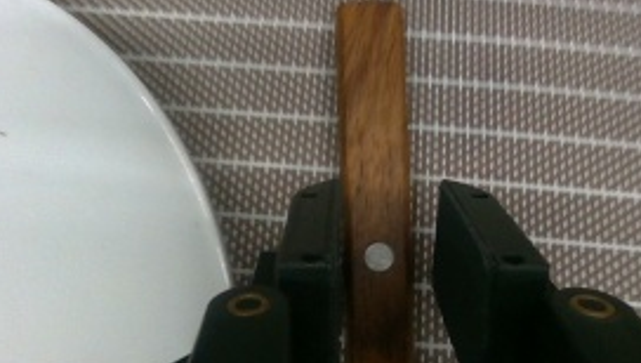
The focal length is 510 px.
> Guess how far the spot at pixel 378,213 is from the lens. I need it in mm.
92 mm.
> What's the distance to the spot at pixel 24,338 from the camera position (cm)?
10.9 cm.
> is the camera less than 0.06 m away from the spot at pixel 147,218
Nope.
